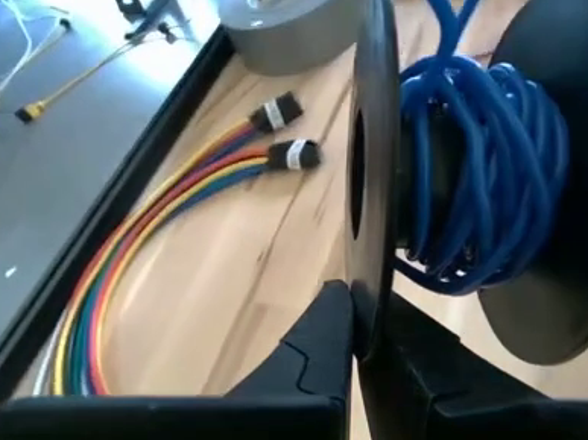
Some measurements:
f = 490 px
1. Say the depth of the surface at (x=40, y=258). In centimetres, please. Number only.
173.3
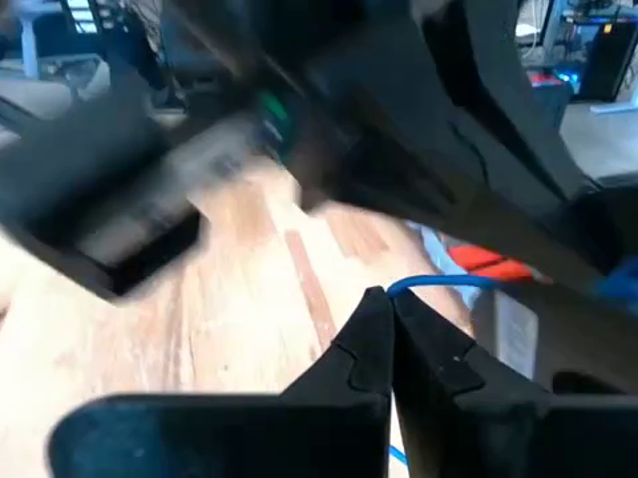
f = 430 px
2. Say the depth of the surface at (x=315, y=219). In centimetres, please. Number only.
42.4
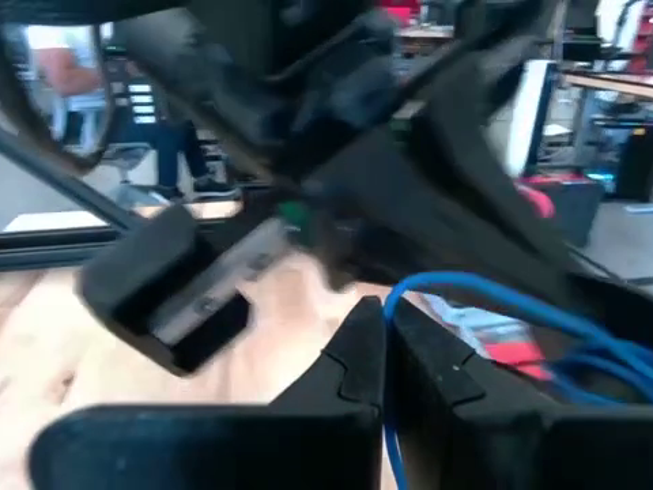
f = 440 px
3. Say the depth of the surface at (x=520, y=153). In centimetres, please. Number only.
239.1
